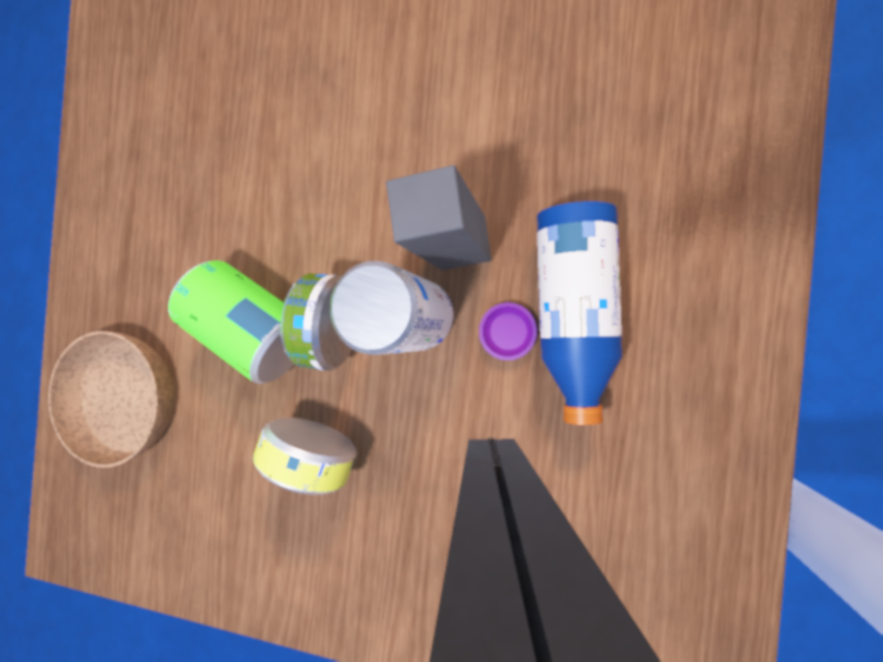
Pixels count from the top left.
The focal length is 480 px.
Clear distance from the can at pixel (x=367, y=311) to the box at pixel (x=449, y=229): 0.014 m
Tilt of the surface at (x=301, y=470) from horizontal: 25°
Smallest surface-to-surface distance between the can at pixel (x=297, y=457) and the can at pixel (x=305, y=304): 0.054 m
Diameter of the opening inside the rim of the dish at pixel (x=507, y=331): 0.044 m
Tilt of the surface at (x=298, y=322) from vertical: 88°
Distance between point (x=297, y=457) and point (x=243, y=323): 0.125 m
